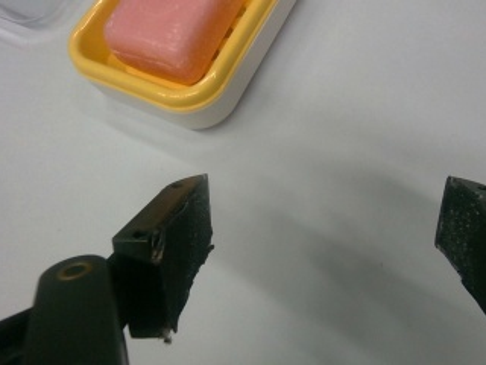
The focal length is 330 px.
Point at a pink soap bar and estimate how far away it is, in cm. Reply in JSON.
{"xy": [163, 34], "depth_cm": 16.2}
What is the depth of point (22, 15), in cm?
23.6
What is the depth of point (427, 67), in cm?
18.8
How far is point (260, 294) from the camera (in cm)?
15.7
